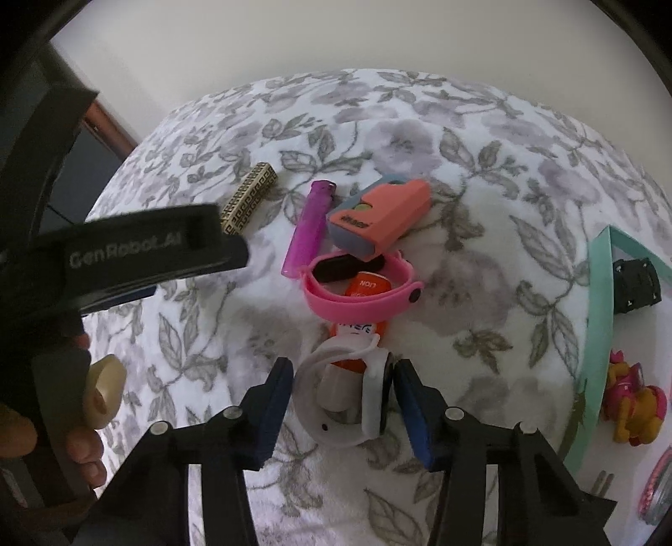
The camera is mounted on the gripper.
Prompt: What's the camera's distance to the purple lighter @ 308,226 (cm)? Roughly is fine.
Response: 17

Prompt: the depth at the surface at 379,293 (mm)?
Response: 130

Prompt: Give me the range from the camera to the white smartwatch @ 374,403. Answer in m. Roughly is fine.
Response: 0.11

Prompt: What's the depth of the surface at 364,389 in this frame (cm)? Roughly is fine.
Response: 11

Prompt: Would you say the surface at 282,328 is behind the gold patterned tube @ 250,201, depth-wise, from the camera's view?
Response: no

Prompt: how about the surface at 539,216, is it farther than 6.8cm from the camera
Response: yes

